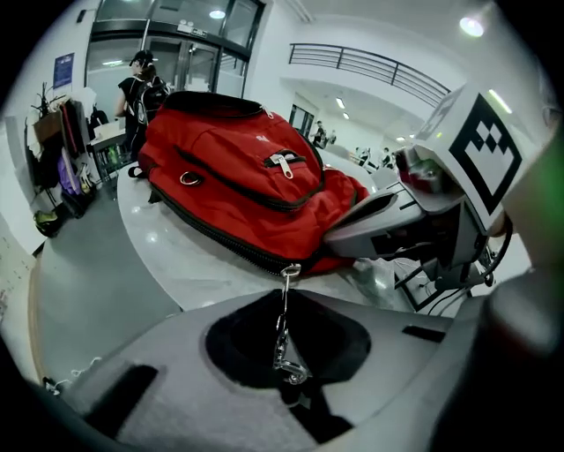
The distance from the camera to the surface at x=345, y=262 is 160 mm.
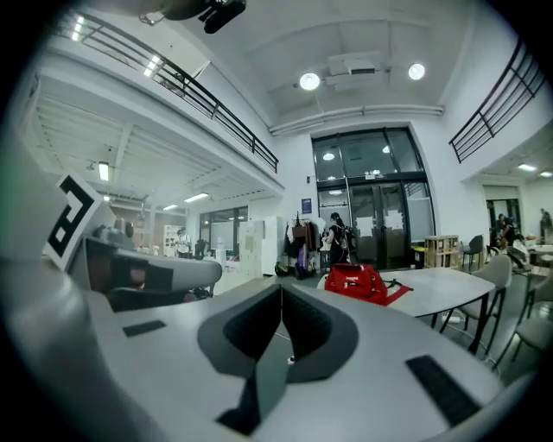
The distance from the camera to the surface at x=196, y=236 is 5638 mm.
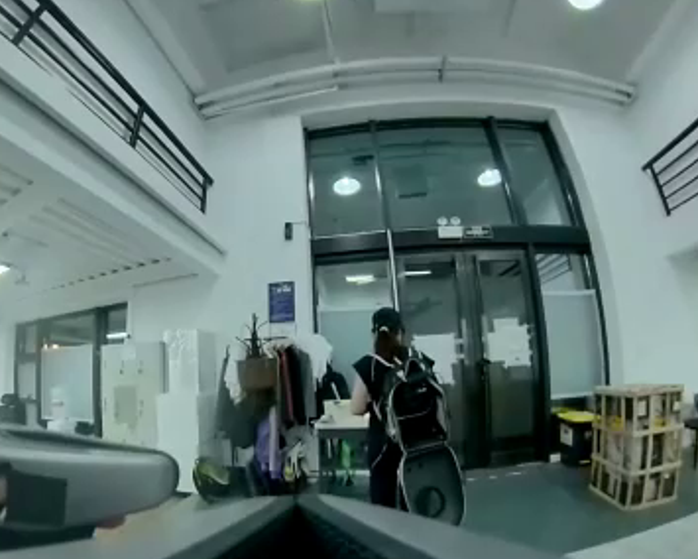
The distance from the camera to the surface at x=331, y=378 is 2622 mm.
